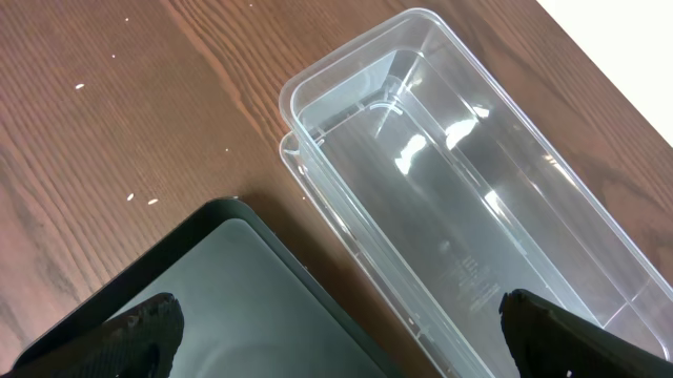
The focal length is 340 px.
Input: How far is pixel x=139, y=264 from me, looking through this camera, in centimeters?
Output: approximately 25.4cm
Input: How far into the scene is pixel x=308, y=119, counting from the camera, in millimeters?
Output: approximately 274mm
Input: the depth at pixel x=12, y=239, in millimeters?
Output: approximately 264mm
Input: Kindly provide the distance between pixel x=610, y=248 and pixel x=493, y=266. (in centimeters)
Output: approximately 12.7cm
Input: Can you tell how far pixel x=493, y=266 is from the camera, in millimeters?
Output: approximately 308mm
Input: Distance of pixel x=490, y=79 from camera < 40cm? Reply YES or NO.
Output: YES
